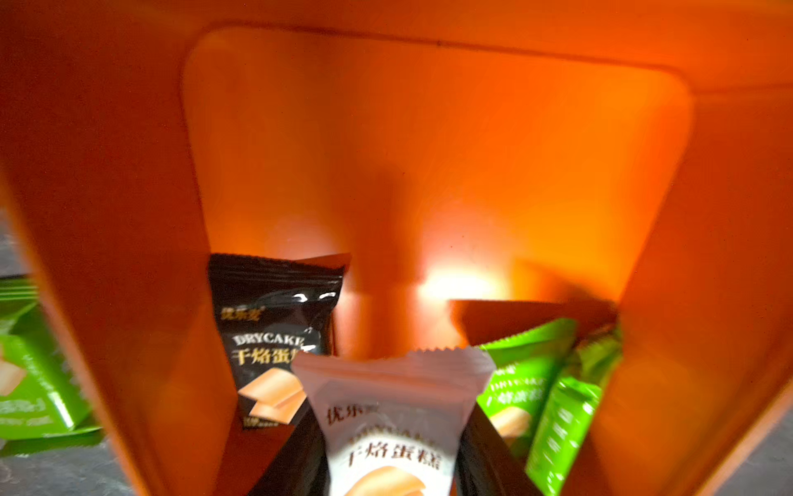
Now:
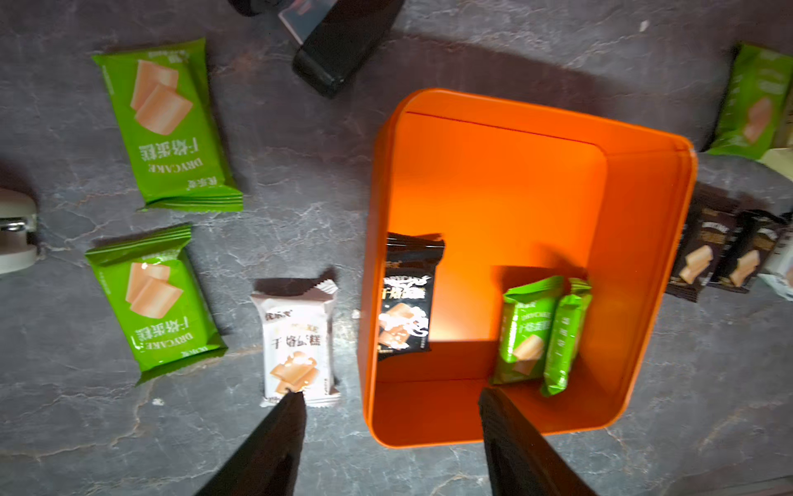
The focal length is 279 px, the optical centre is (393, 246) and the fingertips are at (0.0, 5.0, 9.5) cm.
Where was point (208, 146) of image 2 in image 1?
out of view
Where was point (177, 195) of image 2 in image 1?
out of view
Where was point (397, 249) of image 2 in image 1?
[255, 288]
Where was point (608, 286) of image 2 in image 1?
[663, 337]
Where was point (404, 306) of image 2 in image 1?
[279, 373]
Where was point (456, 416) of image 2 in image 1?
out of view
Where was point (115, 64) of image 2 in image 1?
out of view
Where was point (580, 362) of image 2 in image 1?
[592, 460]
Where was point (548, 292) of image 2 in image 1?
[545, 345]
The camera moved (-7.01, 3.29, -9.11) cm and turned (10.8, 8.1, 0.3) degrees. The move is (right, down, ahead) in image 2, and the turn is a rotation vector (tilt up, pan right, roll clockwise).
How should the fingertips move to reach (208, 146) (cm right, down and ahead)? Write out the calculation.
Same point in image 1: out of view, so can't triangulate
Depth ~ 15.1 cm
Right of the camera ~ -10.1 cm
Down from the camera ~ -5.1 cm
From the fingertips = (right, down, depth) - fingertips = (-10.1, -5.1, 15.1) - (0.0, 5.0, 9.5) = (-10.1, -10.1, 5.6) cm
Between the fingers? no
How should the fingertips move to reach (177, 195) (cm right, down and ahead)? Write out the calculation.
Same point in image 1: out of view, so can't triangulate
Depth ~ 15.6 cm
Right of the camera ~ -12.1 cm
Down from the camera ~ -2.7 cm
From the fingertips = (right, down, depth) - fingertips = (-12.1, -2.7, 15.6) - (0.0, 5.0, 9.5) = (-12.1, -7.7, 6.1) cm
Between the fingers? no
